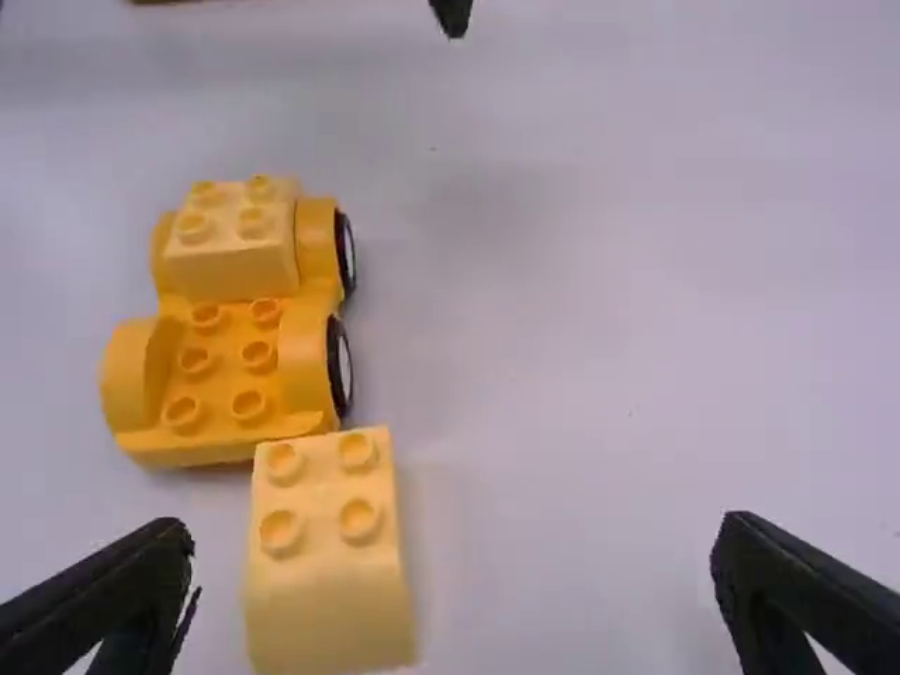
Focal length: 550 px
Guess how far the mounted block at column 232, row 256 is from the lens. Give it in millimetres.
152 millimetres from the camera.
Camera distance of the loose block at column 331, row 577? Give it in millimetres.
The camera is 113 millimetres from the loose block at column 331, row 577.
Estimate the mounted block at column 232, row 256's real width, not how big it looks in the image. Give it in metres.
It's about 0.034 metres across.
